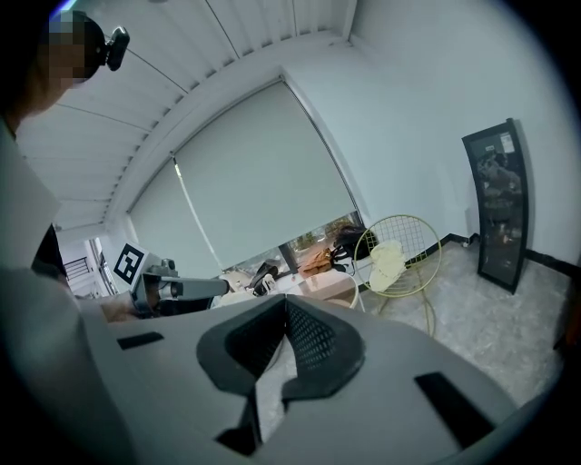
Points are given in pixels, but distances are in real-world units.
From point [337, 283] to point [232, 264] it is 1.21 meters.
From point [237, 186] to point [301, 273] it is 1.19 meters.
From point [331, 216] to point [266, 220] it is 0.69 meters.
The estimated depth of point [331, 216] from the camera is 1.39 meters.
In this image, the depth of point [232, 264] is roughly 1.61 meters.
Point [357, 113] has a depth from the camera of 1.01 meters.
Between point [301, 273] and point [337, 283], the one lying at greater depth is point [301, 273].
